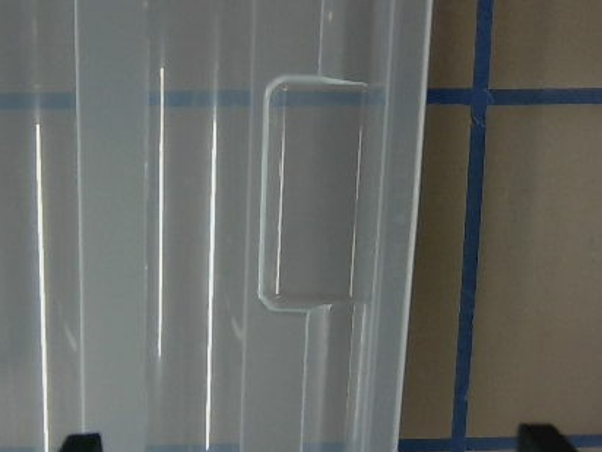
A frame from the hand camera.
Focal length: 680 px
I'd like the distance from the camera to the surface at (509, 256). About 18.1 in from the camera.
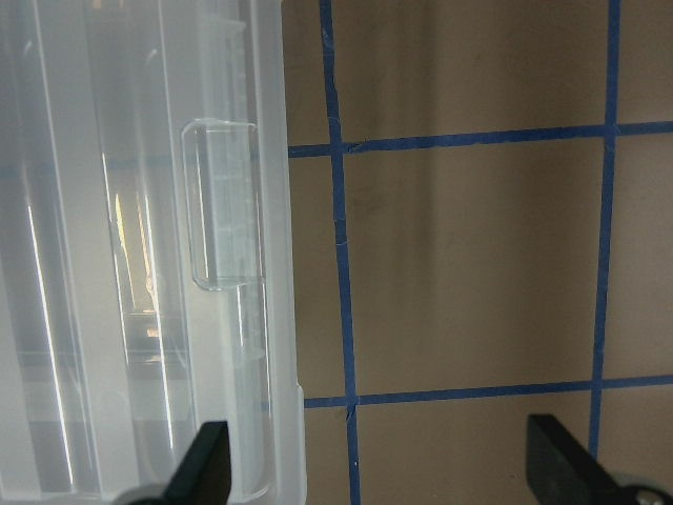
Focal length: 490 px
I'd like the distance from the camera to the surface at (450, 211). About 17.2 in from the camera.
